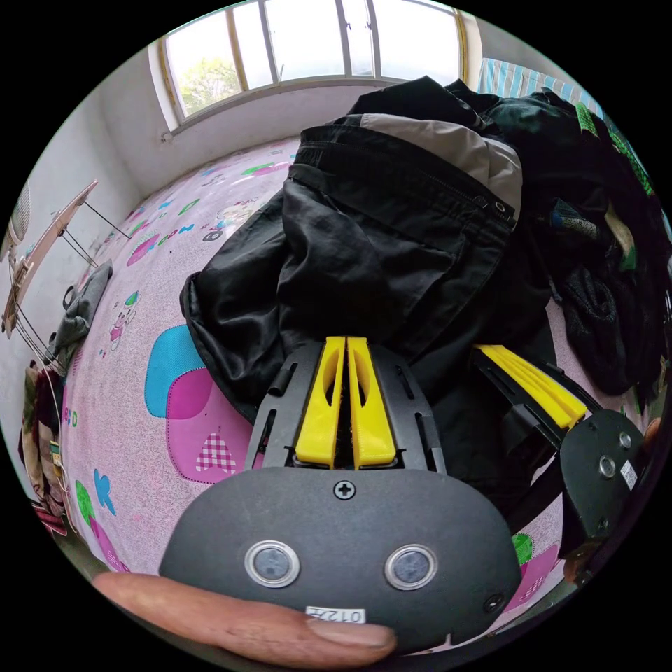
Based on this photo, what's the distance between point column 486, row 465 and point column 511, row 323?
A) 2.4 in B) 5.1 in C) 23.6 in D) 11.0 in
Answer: B
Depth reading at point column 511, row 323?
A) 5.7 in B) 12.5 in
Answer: A
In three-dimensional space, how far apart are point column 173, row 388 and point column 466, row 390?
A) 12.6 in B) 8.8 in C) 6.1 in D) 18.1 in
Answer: A
